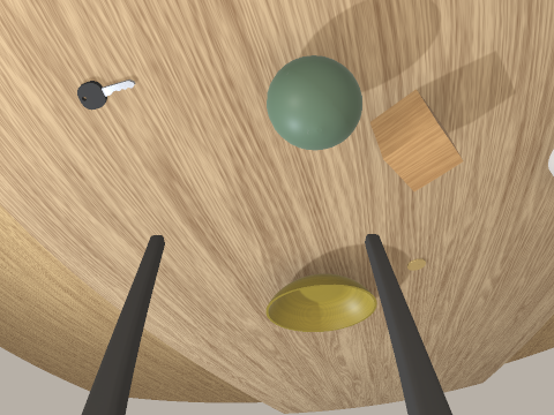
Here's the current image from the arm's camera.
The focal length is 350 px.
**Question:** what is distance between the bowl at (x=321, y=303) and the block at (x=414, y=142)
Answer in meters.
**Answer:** Going straight from the bowl at (x=321, y=303) to the block at (x=414, y=142) covers 0.291 meters.

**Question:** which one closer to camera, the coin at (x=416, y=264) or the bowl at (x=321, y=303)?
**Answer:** Between the coin at (x=416, y=264) and the bowl at (x=321, y=303), the one that comes first in depth is the coin.

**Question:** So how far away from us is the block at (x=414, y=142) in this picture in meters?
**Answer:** The block at (x=414, y=142) is at a depth of 0.202 meters.

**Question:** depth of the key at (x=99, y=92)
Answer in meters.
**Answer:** Along the camera's viewing axis, the key at (x=99, y=92) is 0.214 meters out.

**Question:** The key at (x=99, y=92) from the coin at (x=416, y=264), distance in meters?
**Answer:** Straight-line distance, the key at (x=99, y=92) to the coin at (x=416, y=264): 0.362 meters.

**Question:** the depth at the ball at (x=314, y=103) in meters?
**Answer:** From the look of it, the ball at (x=314, y=103) is 0.171 meters from the camera.

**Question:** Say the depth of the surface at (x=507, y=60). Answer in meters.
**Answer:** The depth of the surface at (x=507, y=60) is 0.194 meters.

